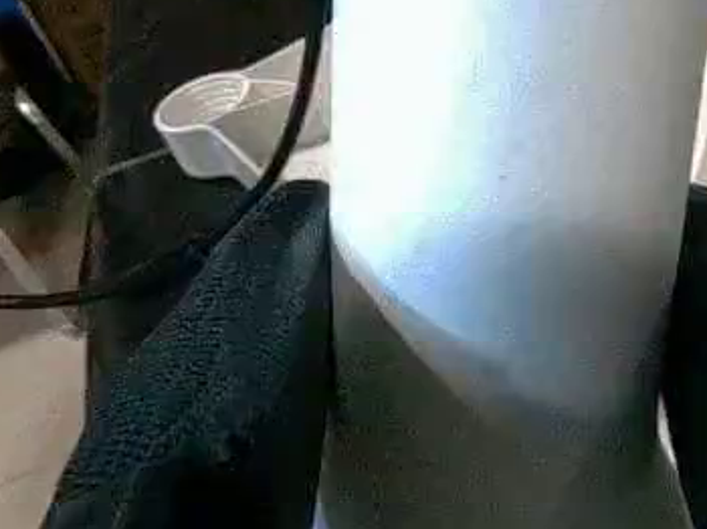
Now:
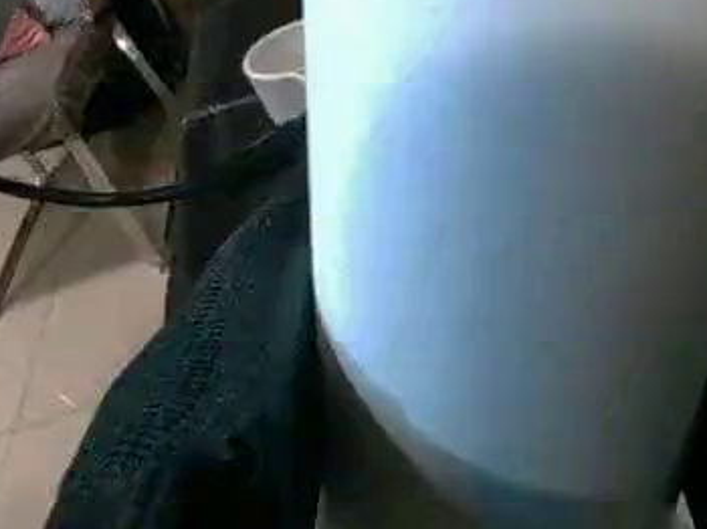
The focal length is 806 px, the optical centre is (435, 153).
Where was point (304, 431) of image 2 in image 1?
on the gripper
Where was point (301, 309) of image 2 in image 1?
on the gripper
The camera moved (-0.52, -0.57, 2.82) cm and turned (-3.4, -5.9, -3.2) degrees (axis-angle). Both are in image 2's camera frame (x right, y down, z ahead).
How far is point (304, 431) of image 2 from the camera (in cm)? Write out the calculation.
Match in image 1: it moves with the camera, so can't triangulate
Depth ≈ 7.3 cm
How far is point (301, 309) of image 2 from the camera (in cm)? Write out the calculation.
Match in image 1: it moves with the camera, so can't triangulate
Depth ≈ 7.8 cm
